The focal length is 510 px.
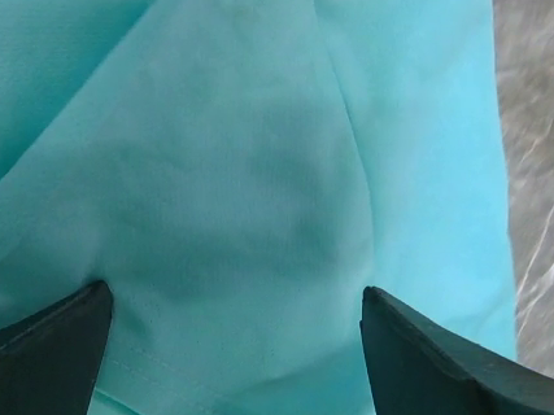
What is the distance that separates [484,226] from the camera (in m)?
0.237

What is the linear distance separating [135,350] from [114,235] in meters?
0.040

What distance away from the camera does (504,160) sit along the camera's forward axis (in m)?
0.234

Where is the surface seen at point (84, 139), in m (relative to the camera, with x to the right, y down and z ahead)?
(-0.049, -0.017, 0.128)

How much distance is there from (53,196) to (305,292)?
0.295 ft

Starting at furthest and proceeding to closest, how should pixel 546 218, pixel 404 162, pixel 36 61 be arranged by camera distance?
pixel 546 218 > pixel 404 162 > pixel 36 61

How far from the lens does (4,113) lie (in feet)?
0.393

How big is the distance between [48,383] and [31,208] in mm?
45

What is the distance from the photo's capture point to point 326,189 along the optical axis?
17.2cm

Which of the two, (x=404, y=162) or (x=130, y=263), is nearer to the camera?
(x=130, y=263)

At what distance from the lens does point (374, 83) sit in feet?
0.586

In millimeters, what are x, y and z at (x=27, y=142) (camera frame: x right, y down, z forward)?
(-63, -16, 125)

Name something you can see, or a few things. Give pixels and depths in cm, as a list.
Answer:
- folded-in sleeve [227,154]: 15.1 cm

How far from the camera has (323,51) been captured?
16.3cm

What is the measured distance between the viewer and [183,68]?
138 mm

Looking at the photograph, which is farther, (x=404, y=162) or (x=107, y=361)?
(x=404, y=162)

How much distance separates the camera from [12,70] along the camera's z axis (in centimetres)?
11.8
